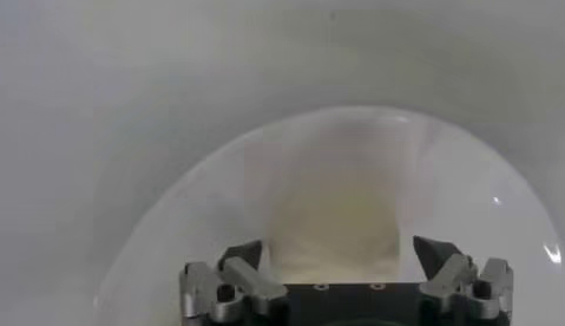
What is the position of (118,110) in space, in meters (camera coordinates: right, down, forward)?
(-0.093, -0.030, 0.234)

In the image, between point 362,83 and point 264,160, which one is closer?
point 264,160

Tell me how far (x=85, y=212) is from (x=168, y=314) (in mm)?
74

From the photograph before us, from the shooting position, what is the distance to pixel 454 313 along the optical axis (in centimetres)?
14.4

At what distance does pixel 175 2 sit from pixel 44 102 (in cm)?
9.1

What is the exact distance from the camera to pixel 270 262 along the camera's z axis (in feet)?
0.785

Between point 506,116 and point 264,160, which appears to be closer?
point 264,160

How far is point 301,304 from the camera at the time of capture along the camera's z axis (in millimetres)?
151

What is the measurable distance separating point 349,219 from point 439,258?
0.071 meters

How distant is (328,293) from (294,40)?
0.158 metres

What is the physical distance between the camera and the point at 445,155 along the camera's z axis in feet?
0.765

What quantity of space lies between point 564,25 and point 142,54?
0.987ft

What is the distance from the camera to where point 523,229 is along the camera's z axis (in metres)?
0.242

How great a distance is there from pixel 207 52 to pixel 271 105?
5.0 cm

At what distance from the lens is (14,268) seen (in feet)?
0.751

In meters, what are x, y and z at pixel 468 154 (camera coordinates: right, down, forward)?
(0.116, -0.005, 0.232)

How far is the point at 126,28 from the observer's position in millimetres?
233

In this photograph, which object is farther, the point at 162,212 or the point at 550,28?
the point at 550,28

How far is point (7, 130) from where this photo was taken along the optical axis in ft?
0.744

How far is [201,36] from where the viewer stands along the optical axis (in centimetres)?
23.9

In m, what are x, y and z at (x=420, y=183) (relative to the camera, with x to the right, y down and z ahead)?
(0.088, 0.013, 0.240)
